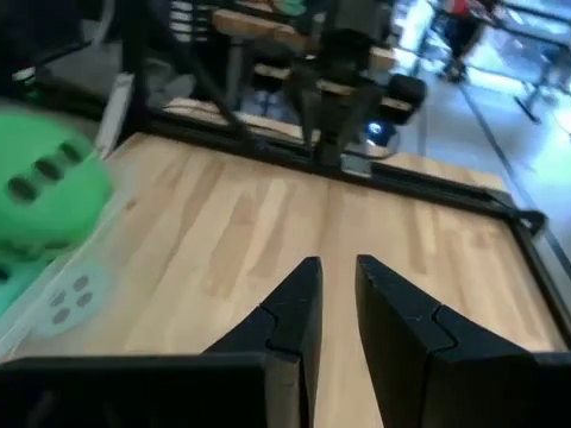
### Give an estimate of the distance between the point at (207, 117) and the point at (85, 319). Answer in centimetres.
49.9 cm.

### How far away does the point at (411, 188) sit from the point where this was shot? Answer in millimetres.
725 mm.

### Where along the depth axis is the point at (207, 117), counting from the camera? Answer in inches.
31.8 in.

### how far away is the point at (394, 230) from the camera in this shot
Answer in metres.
0.638 m.

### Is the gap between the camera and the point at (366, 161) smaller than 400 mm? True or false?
False.

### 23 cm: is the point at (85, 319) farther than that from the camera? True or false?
True.

